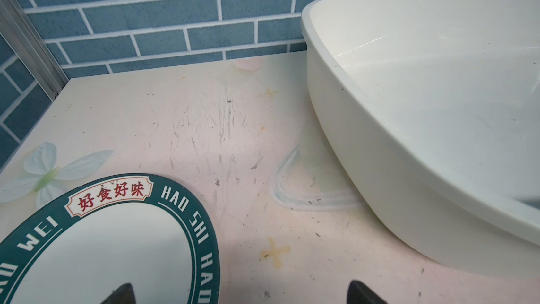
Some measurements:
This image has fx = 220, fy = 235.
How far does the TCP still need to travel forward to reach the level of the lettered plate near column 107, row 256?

about 0.066 meters

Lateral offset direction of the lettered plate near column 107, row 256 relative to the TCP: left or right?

left

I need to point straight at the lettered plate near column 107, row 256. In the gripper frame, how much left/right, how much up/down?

0.105 meters left and 0.051 meters down

